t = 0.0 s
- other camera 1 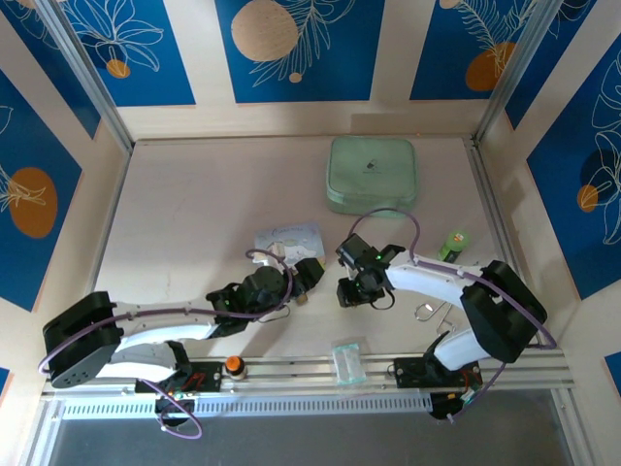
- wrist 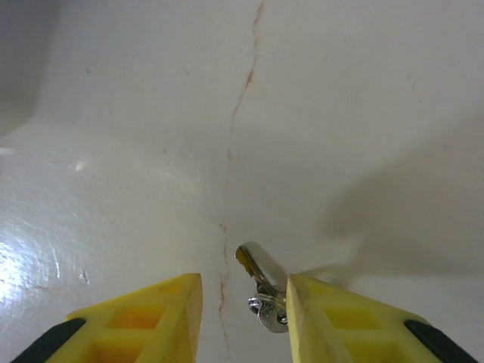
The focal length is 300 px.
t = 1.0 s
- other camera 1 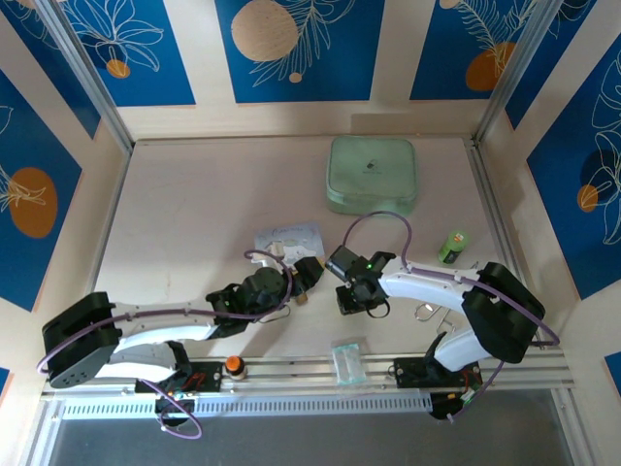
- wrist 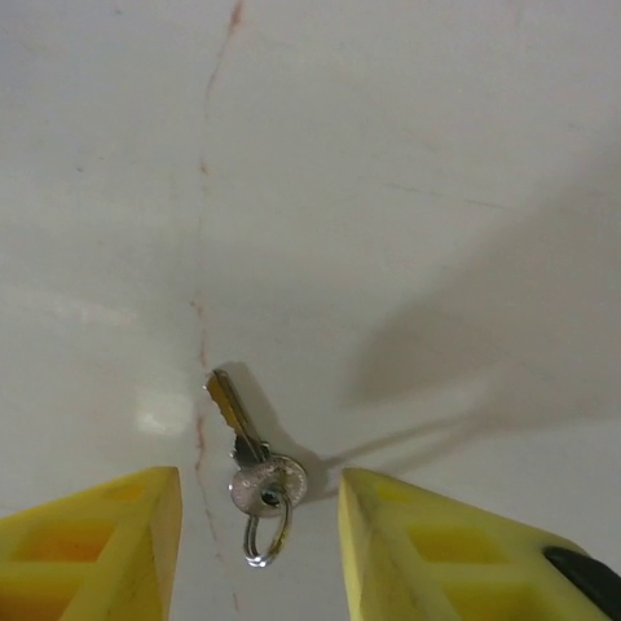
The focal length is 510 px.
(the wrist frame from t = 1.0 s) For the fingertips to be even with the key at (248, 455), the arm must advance 0.4 in.
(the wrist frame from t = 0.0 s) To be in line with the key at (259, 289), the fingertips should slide 0.2 in right.
